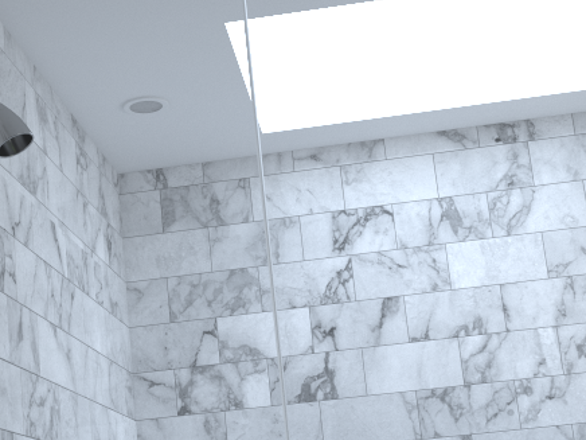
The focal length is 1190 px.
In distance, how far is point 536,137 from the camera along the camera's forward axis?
22.1 feet

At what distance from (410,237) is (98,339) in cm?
177

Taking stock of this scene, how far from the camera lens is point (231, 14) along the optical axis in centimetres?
640

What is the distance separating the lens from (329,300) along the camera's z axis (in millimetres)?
6420

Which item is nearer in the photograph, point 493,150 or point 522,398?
point 522,398

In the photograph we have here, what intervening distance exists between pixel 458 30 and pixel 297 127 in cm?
109

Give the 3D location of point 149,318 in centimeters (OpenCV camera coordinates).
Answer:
(-80, 55, 659)

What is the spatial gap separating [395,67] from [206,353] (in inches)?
77.7

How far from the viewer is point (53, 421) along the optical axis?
548 centimetres

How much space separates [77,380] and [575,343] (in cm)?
249

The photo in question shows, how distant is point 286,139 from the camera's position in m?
6.90

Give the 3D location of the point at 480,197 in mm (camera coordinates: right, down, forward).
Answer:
(1020, -122, 6593)

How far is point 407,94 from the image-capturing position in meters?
6.82

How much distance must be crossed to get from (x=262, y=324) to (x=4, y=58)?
2002 mm

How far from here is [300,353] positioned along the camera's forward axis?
6281mm

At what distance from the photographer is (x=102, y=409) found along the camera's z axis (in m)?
5.94

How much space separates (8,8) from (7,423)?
7.95 ft

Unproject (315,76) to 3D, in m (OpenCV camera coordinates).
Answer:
(0.13, -0.83, 7.00)

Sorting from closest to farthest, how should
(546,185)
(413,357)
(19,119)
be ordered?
(19,119), (413,357), (546,185)

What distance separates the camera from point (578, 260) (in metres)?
6.29

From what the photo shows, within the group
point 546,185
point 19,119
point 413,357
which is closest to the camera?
point 19,119

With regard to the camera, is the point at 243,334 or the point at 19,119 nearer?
the point at 19,119

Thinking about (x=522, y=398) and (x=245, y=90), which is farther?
(x=245, y=90)
